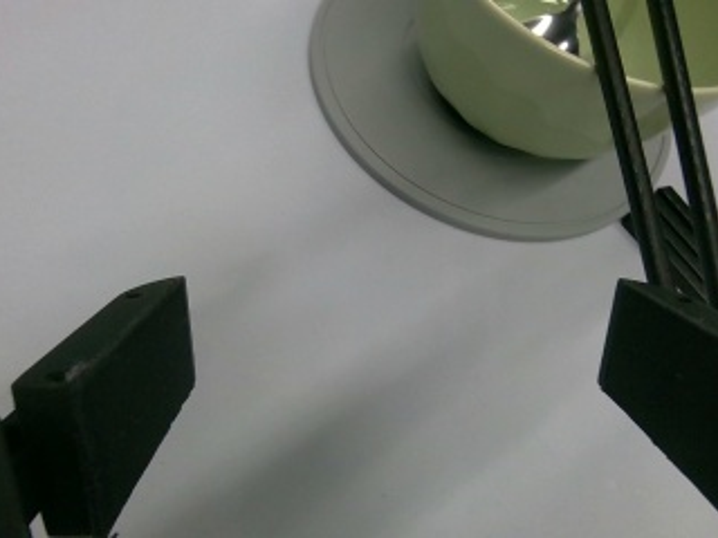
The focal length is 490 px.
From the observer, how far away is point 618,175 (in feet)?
0.634

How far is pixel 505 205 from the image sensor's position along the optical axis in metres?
0.179

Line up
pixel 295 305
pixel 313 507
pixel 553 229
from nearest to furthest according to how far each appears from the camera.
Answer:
pixel 313 507
pixel 295 305
pixel 553 229

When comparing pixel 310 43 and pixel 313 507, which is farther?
pixel 310 43

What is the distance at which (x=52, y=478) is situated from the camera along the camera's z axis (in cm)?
6.1

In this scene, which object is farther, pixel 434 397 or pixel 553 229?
pixel 553 229

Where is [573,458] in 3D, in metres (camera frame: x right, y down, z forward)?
(0.067, 0.060, 0.153)

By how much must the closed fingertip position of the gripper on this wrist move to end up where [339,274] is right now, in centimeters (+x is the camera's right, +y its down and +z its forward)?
(-1.5, -0.6, 5.0)

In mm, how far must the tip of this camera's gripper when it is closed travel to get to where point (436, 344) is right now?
52

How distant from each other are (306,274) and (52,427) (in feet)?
0.345

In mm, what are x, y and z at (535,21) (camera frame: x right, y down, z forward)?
(64, -90, 176)

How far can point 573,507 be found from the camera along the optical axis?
0.147 metres

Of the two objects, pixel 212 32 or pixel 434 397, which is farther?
pixel 212 32

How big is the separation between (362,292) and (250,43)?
113mm

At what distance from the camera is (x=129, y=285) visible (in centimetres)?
15.1

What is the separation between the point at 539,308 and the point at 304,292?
8.2 cm

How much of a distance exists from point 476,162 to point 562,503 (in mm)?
119

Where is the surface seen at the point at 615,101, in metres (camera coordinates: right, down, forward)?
(0.062, -0.040, 0.117)

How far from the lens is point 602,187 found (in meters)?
0.190

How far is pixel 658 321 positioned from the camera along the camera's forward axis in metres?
0.083

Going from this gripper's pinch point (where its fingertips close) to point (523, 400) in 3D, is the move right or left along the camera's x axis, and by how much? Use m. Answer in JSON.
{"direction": "right", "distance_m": 0.045}

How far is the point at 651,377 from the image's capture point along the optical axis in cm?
8.5

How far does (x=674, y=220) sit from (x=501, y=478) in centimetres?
12.4

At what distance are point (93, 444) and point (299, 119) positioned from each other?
0.479 ft

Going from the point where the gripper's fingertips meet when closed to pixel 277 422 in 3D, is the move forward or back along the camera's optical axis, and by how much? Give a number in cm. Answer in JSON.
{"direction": "forward", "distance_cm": 2.9}

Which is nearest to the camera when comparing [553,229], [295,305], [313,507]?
[313,507]

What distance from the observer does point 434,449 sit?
14.7cm
